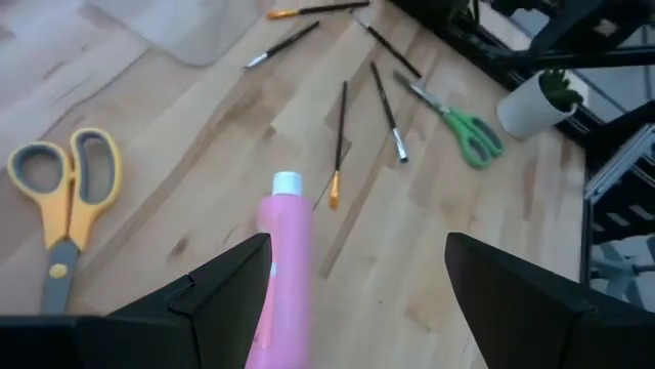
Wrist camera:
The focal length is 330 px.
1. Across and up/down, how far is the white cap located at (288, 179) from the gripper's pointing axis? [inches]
Left by 1.9 in; down by 1.5 in.
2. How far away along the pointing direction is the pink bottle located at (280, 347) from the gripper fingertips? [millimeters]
90 mm.
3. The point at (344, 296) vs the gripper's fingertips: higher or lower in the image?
Lower.
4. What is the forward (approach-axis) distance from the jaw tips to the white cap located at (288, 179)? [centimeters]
18.2 cm.
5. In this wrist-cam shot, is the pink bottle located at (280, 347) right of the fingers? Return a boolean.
False
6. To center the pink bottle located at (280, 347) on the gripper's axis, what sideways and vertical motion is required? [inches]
Left by 1.8 in; down by 5.4 in.
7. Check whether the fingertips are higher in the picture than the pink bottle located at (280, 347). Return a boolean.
True.
